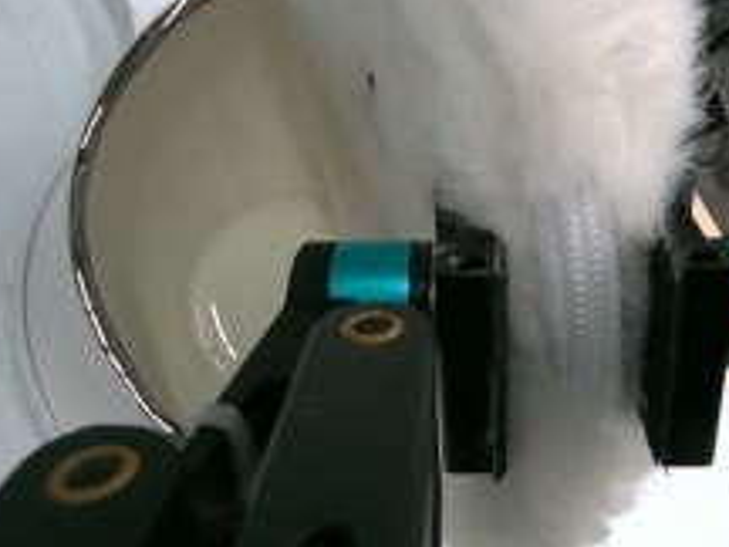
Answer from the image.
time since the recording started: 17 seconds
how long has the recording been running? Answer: it's been running for 17 seconds.
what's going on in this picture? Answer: a black robot gripper has its jaws around something white and fluffy, next to a round cream-coloured container with a shiny metallic rim.
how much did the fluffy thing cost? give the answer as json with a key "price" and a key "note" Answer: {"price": null, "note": "can't tell the price from the photo"}
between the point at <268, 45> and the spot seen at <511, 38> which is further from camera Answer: the point at <268, 45>
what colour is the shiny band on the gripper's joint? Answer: it's teal.
